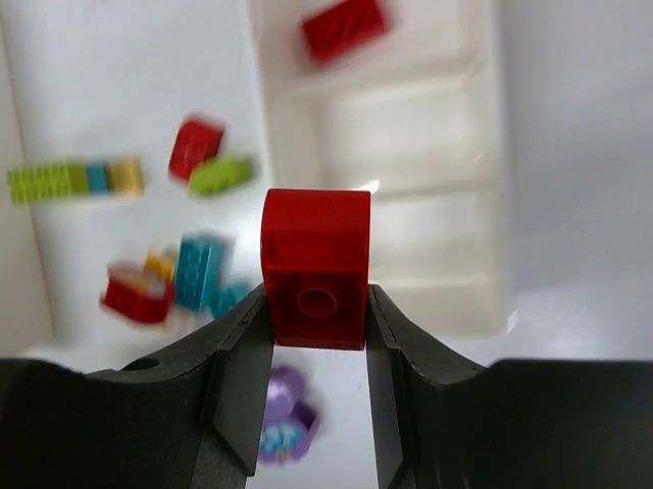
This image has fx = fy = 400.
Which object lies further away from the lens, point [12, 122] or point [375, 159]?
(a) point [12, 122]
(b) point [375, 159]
a
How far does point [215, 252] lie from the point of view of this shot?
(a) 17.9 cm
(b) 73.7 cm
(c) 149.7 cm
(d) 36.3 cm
d
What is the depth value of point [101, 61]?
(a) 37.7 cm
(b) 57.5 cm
a
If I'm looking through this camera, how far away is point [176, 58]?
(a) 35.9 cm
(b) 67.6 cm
a
